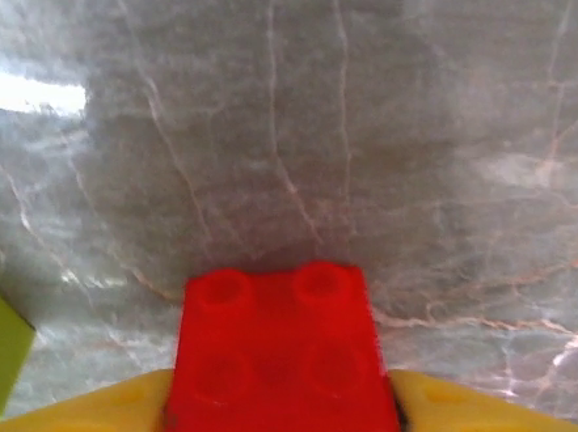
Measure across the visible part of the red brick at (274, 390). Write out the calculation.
True size ≈ 3.3 cm
Edge pixels: (169, 390), (391, 390)
Apparent size = 391 - 169 = 222 px
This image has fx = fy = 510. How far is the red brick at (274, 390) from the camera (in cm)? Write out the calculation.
Distance = focal length · true size / apparent size = 510 · 3.3 / 222 = 7.6 cm
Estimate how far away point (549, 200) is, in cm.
8.5
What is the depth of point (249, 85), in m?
0.07
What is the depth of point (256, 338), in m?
0.08
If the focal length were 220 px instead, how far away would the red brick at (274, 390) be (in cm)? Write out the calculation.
Distance = focal length · true size / apparent size = 220 · 3.3 / 222 = 3.3 cm
